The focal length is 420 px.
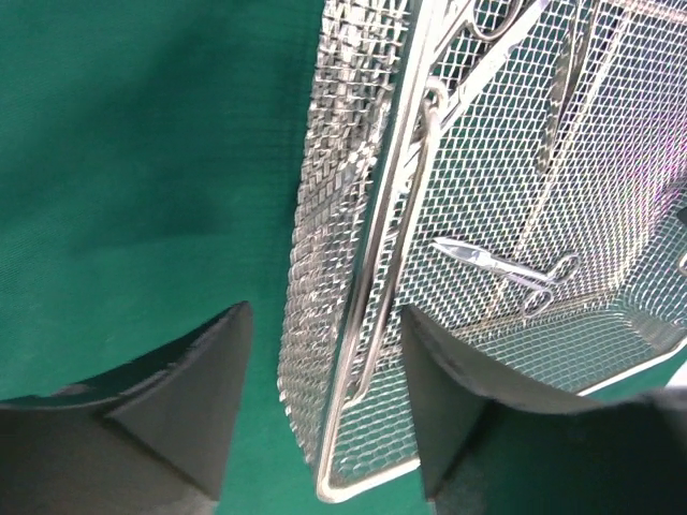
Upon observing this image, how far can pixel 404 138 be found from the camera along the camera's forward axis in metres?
0.112

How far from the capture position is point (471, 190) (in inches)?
9.01

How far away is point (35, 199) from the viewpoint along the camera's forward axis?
137mm

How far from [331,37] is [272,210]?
0.070 m

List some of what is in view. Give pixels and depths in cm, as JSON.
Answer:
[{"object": "drape", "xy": [140, 161], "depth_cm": 14.5}, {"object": "end wall", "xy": [333, 215], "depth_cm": 17.8}]

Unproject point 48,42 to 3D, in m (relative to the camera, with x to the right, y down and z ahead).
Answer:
(-0.082, -0.062, 0.117)

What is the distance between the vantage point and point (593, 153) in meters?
0.259

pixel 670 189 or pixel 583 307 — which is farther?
pixel 583 307

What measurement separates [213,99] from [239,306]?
0.234 feet

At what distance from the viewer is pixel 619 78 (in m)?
0.232

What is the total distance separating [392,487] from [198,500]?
1.224 ft

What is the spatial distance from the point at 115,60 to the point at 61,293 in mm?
87

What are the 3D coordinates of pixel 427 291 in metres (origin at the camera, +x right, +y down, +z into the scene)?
(0.053, 0.018, 0.261)

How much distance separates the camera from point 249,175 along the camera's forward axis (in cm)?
16.6

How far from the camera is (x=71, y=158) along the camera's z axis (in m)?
0.135

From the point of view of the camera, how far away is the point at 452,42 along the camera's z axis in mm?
166

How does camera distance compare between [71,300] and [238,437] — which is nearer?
[71,300]

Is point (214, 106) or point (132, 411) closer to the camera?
point (132, 411)
